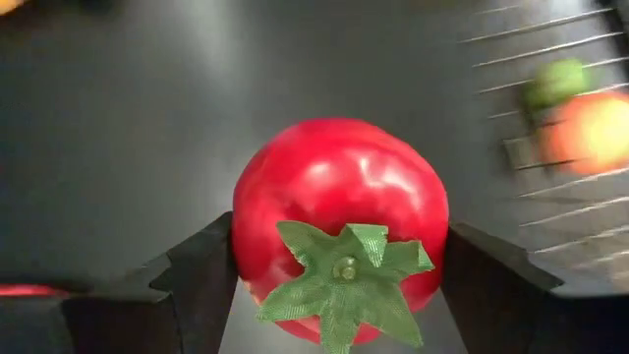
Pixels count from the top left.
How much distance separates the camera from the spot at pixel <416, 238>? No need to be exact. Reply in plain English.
Close to 83 mm.
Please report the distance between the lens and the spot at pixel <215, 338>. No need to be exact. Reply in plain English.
Maybe 82 mm.
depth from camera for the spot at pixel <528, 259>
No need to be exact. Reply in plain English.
The depth is 71 mm.
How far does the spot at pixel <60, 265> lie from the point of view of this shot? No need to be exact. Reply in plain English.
It's roughly 297 mm from the lens.
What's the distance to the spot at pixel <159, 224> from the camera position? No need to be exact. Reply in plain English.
The depth is 304 mm.
